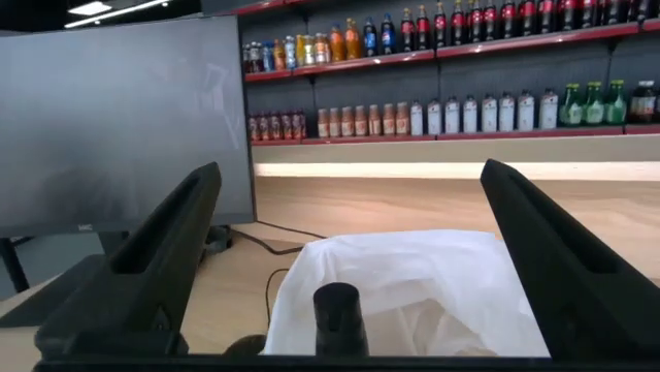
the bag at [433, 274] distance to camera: 33.4cm
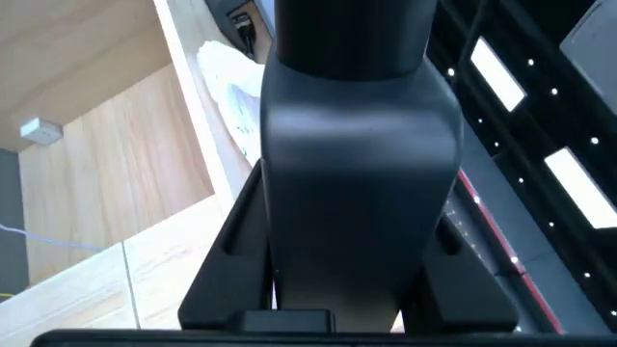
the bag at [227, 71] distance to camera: 49.6cm
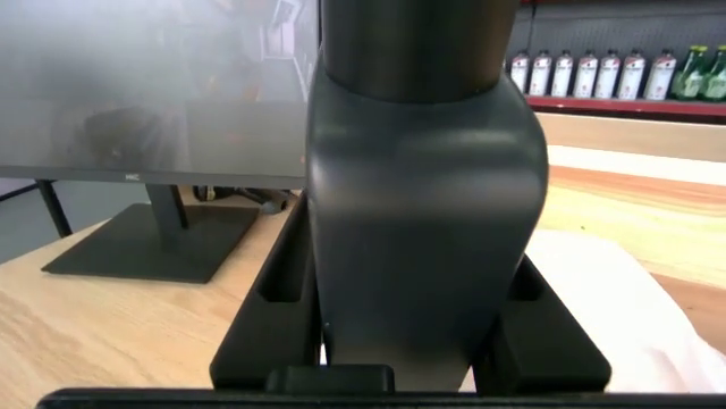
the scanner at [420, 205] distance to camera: 5.4cm
